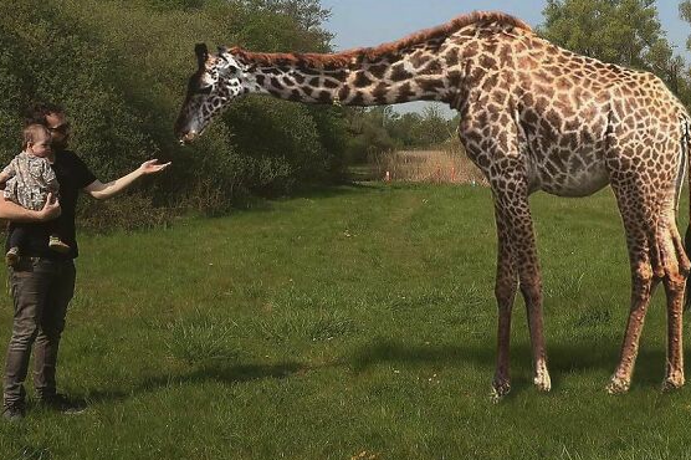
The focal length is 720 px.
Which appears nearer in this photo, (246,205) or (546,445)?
(546,445)

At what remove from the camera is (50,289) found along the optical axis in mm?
5771

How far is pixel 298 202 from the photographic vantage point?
88.1ft

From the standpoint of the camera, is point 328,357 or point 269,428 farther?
point 328,357

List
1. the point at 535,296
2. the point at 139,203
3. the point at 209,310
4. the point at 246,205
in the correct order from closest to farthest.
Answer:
the point at 535,296
the point at 209,310
the point at 139,203
the point at 246,205

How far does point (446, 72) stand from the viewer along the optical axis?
20.6 feet

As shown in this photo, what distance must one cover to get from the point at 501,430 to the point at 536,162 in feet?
7.35

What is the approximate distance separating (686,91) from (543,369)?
135 feet

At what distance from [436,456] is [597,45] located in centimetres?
6051

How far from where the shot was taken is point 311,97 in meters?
6.50

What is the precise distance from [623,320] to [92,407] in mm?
6028

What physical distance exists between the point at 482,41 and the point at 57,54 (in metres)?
13.8

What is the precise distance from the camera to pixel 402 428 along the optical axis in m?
5.46

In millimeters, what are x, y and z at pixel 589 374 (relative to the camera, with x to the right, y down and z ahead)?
(2224, 1317, 6554)

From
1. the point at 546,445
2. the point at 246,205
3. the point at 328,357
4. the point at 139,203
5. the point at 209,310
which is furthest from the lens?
the point at 246,205

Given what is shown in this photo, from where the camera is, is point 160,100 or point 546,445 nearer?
point 546,445

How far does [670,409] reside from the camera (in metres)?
5.57

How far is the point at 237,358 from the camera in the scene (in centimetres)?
757

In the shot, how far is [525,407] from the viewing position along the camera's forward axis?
587cm

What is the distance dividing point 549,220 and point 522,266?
1286cm

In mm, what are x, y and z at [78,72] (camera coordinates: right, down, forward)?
(-6452, -3807, 17273)

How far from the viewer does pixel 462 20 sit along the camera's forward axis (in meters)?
6.38

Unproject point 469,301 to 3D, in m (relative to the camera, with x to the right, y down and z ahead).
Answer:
(1.73, 1.00, 10.04)
